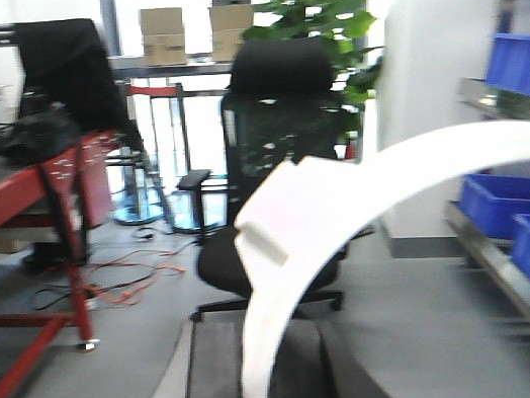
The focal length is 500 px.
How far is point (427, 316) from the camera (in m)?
1.992
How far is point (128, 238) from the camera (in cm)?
284.6
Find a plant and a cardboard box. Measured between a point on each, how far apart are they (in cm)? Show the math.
Plant: at (336, 20), depth ≈ 251.4 cm
Cardboard box: at (163, 26), depth ≈ 259.4 cm
Offset in the image plane ≈ 88.2 cm
Depth offset = 259.4 - 251.4 = 8.0 cm
Straight-line distance = √(offset in the image plane² + depth offset²) = √(88.2² + 8.0²) = 88.6 cm
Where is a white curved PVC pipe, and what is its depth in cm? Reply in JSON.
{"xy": [336, 195], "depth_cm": 8.9}
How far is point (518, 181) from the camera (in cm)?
199.1
